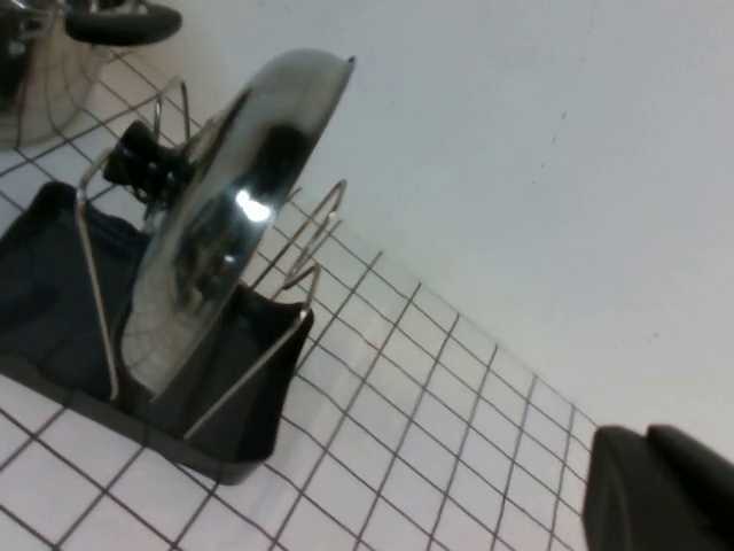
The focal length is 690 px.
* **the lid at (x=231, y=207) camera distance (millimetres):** 308
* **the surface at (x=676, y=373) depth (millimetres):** 633
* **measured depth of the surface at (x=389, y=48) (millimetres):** 563
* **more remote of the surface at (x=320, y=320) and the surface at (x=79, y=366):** surface at (x=320, y=320)
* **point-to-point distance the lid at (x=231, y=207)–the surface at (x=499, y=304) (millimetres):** 400
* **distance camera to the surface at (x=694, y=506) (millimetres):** 90
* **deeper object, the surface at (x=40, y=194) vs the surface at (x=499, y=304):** surface at (x=499, y=304)
